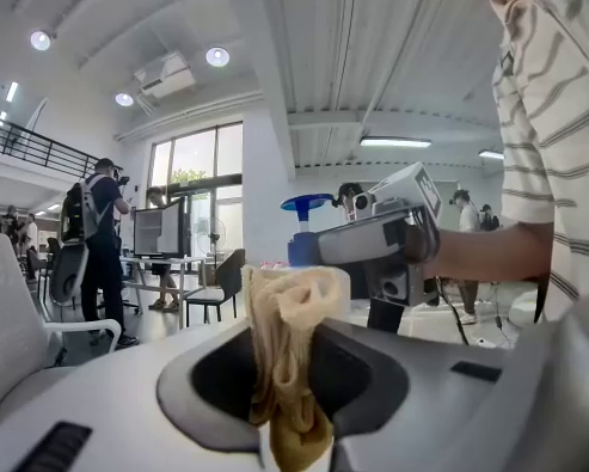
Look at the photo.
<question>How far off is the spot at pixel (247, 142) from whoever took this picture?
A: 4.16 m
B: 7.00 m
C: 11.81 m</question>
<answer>A</answer>
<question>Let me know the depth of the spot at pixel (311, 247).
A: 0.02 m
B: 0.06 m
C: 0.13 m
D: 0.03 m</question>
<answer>C</answer>
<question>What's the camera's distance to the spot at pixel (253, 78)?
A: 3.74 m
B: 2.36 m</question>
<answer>A</answer>
